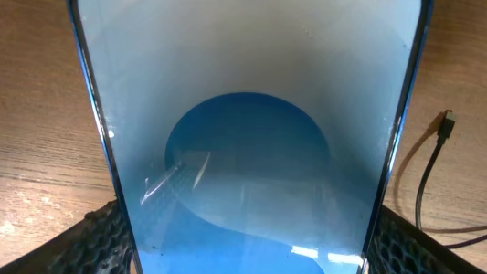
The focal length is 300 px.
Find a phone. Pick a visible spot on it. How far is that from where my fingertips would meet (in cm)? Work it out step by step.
Where the fingertips would meet: pixel (252, 219), depth ≈ 9.5 cm
Phone: pixel (249, 54), depth ≈ 6.7 cm
Ahead = object depth - fingertip depth = 6.7 - 9.5 = -2.8 cm
Right of the fingertips ≈ 0.0 cm
Down from the fingertips ≈ -4.7 cm
Straight-line distance = sqrt(ahead^2 + right^2 + down^2) = sqrt((-2.8)^2 + 0.0^2 + (-4.7)^2) = 5.5 cm
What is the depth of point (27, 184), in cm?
28.7
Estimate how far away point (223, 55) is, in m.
0.068
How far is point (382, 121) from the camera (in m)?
0.072
